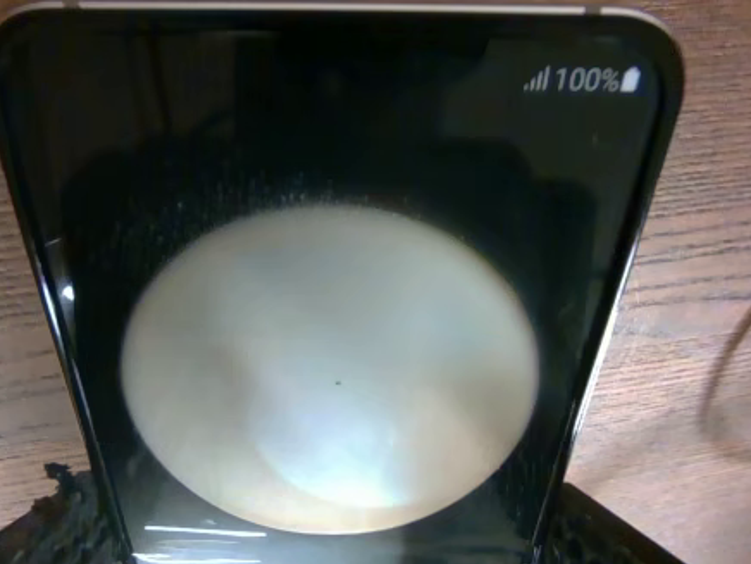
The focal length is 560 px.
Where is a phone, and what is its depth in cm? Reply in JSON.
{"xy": [202, 121], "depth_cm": 6.0}
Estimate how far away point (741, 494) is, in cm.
23.7
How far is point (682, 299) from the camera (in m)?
0.168
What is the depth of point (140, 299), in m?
0.068
